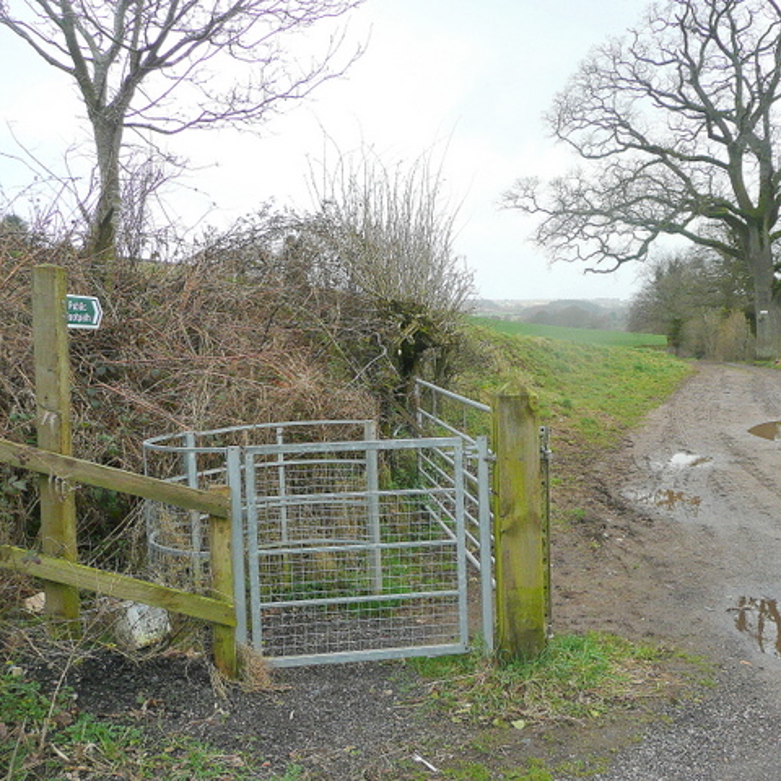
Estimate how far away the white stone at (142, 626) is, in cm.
456.2
